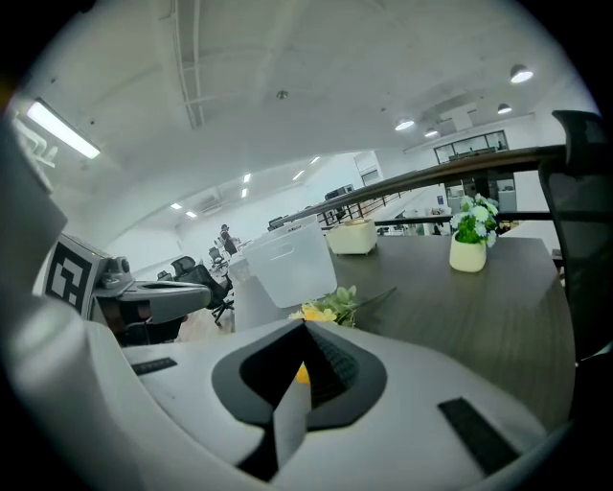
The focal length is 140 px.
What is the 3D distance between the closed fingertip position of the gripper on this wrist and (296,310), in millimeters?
326

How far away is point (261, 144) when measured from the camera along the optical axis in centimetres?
247.9

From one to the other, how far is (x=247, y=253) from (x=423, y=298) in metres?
0.427

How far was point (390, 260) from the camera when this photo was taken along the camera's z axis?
1.505 ft

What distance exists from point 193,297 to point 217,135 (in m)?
3.165

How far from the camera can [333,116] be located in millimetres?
2735

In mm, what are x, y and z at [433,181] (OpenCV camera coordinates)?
(541, -265, 474)

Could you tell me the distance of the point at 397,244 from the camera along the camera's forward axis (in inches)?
21.44

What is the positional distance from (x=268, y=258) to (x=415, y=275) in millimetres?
392

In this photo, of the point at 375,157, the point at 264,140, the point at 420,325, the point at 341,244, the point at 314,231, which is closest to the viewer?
the point at 420,325

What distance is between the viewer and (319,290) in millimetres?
411

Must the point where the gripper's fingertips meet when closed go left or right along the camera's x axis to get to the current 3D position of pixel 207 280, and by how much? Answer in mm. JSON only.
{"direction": "left", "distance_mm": 1160}

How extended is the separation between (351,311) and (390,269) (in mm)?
221

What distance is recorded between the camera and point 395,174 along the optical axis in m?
4.588

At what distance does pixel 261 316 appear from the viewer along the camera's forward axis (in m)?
0.427

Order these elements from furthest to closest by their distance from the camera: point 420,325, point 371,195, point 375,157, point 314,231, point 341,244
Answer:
1. point 375,157
2. point 371,195
3. point 341,244
4. point 314,231
5. point 420,325

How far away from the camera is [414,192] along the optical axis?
4.671 metres

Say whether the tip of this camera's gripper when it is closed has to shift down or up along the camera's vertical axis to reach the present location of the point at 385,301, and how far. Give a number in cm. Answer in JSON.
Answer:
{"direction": "down", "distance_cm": 8.1}

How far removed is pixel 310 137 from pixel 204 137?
2194 mm

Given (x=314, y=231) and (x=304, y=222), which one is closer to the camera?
(x=314, y=231)

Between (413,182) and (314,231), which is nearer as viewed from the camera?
(314,231)

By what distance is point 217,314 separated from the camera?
2.159m

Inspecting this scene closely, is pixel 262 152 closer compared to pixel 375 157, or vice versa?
pixel 262 152

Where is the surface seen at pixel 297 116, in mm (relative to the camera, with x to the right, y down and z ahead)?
(-201, -2631, 2422)

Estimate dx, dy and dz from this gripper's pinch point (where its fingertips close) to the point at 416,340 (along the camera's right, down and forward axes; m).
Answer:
(0.185, 0.106, 0.069)

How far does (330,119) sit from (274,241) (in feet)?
12.541

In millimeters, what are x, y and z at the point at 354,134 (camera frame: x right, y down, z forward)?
(1302, -2969, 3292)
